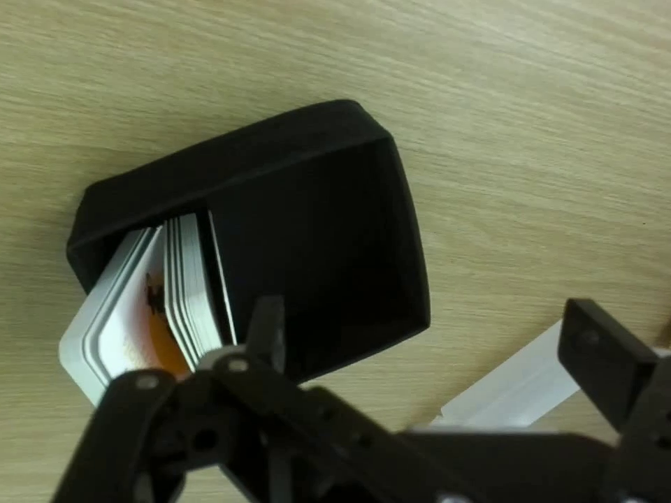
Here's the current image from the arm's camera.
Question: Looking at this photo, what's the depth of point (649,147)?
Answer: 0.371 m or so.

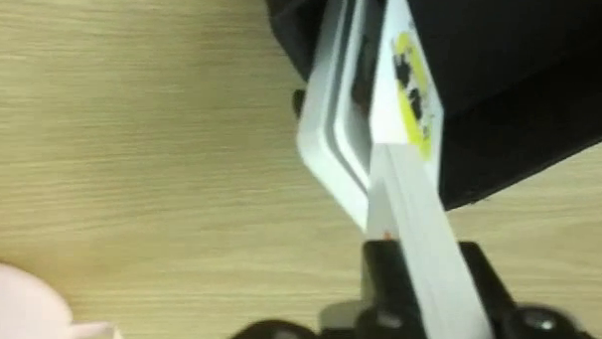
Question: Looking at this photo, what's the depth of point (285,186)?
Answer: 0.420 m or so.

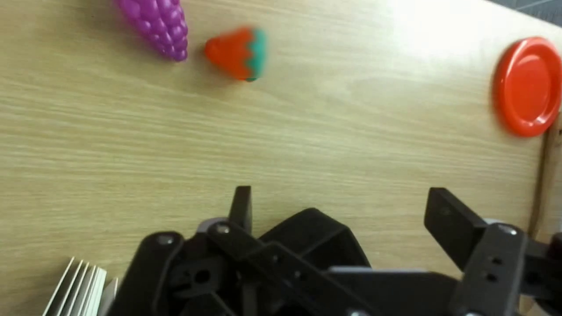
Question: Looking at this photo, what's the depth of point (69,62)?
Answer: 0.239 m or so.

